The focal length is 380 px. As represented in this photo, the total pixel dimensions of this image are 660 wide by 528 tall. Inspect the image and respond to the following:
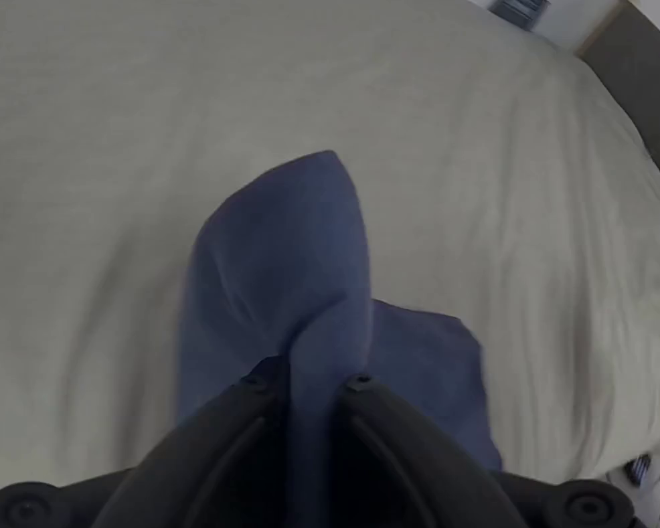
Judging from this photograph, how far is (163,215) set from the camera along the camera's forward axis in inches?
11.71

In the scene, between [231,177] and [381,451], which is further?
[231,177]

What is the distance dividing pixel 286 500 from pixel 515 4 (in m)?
1.393

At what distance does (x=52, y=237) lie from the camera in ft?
0.827

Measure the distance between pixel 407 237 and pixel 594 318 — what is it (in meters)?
0.313

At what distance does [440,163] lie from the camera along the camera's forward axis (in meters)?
0.452

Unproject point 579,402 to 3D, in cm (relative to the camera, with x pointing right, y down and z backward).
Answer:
(29.9, 17.8, -38.5)

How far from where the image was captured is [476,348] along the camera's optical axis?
1.187 ft

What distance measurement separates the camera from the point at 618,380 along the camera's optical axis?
427 mm

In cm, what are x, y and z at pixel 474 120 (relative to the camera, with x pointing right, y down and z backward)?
(22.3, -21.0, -52.5)

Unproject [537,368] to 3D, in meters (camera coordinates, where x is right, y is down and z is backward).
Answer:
(0.233, 0.124, -0.385)

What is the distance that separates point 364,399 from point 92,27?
506mm

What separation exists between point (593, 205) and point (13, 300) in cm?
78.6

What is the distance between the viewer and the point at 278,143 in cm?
37.2

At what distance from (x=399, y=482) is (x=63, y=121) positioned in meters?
0.391

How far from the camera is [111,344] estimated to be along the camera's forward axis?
0.245 meters

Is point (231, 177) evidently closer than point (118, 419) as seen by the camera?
No

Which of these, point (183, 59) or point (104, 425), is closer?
point (104, 425)

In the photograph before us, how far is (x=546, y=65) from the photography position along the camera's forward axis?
79.3cm

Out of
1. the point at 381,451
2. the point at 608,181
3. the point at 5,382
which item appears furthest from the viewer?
the point at 608,181

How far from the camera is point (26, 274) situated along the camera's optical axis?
233mm

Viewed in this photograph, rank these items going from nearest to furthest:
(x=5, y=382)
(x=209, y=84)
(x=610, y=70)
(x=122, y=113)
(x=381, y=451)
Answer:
(x=381, y=451) < (x=5, y=382) < (x=122, y=113) < (x=209, y=84) < (x=610, y=70)

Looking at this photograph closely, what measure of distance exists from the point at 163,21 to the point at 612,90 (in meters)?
1.207
